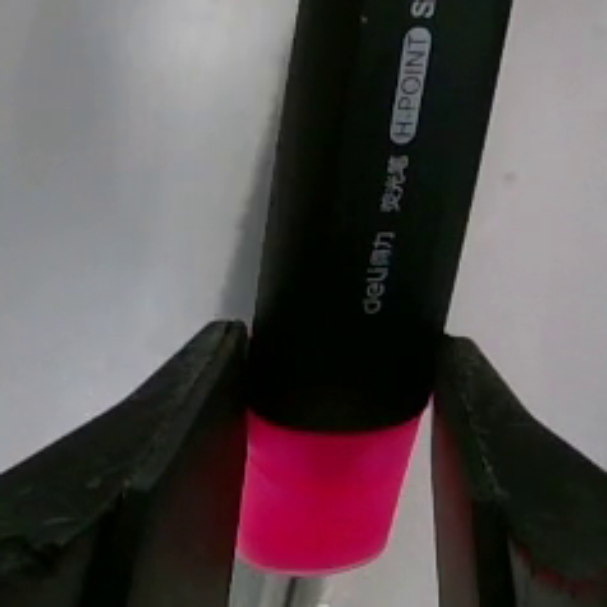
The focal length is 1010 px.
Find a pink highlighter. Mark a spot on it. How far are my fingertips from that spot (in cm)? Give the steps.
Where the fingertips would meet: pixel (336, 353), depth ≈ 14.9 cm
Pink highlighter: pixel (373, 210), depth ≈ 12.4 cm
Forward = object depth − fingertip depth = 12.4 − 14.9 = -2.5 cm
Right of the fingertips ≈ 0.6 cm
Down from the fingertips ≈ -2.0 cm
Total distance = √(forward² + right² + down²) = √((-2.5)² + 0.6² + (-2.0)²) = 3.3 cm
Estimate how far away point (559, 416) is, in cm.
44.3
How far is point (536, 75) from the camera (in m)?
0.43
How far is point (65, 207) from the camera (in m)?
0.32
